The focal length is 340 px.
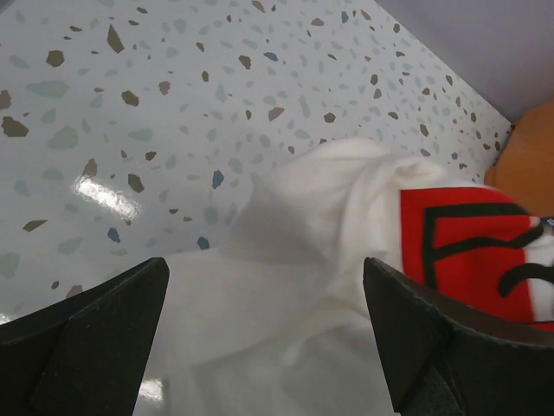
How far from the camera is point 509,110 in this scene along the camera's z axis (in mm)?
620

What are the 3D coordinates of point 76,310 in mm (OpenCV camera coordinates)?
(-54, 26, 88)

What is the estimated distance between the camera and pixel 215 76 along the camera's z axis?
39.7cm

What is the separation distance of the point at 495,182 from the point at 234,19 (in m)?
0.466

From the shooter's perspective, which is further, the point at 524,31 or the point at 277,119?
the point at 524,31

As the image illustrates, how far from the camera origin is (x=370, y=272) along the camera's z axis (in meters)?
0.138

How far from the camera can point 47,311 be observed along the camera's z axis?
0.293ft

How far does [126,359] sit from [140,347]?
0.011m

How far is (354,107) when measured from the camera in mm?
476

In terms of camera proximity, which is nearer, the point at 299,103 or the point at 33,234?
the point at 33,234

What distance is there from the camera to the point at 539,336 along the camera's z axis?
0.219ft

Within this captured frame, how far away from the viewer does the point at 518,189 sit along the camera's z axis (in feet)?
1.657

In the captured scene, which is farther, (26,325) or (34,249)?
(34,249)

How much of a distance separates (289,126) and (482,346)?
38.7 centimetres

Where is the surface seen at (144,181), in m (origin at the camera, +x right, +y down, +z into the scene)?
(-0.142, -0.030, 0.344)

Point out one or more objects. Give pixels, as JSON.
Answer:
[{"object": "white cloth", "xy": [286, 295]}]

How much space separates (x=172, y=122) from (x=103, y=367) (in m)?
0.314

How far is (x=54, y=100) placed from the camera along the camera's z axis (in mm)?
324
